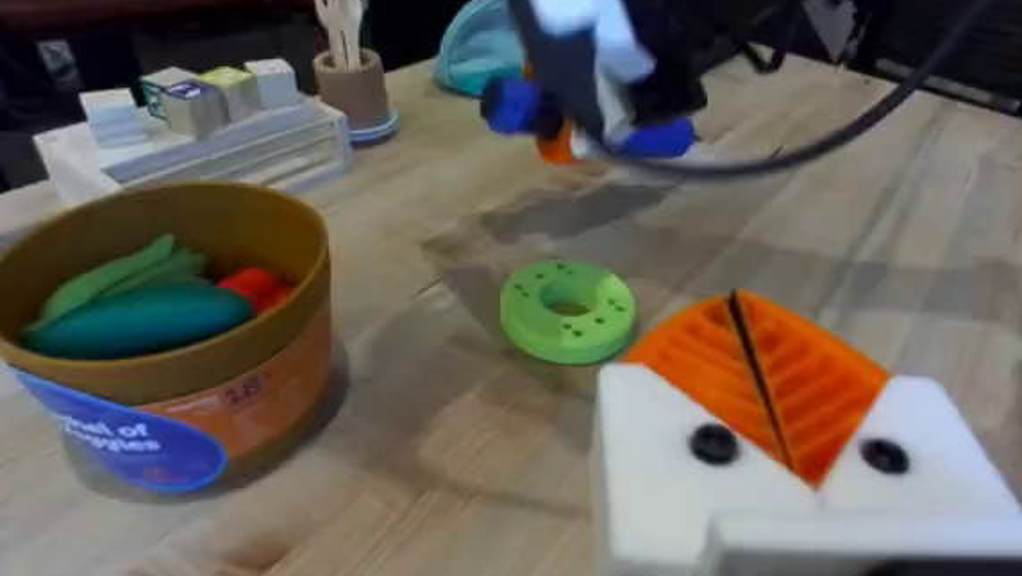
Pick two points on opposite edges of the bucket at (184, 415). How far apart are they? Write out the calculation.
Physical size ≈ 15.3 cm
Edge pixels: (166, 186), (166, 491)
Apparent size = 491 - 186 = 305 px
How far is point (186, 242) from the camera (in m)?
0.354
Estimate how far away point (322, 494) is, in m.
0.315
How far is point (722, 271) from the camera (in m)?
0.494
